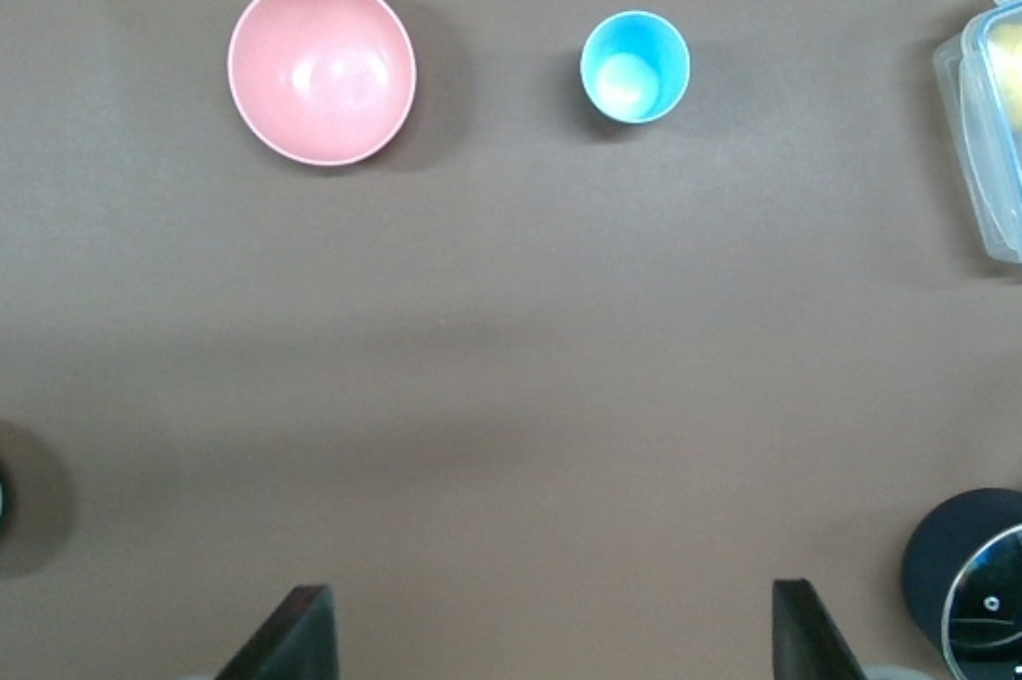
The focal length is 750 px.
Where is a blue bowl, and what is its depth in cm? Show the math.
Pixel: (632, 58)
Opposite edges: (634, 10), (634, 121)
Apparent size = 121 − 10 = 111 px
Actual size ≈ 8.4 cm
Depth = focal length × actual size ÷ apparent size = 750 × 8.4 ÷ 111 = 56.8 cm
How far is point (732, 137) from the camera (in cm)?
60.6
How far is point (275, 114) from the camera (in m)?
0.57
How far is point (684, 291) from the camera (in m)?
0.62
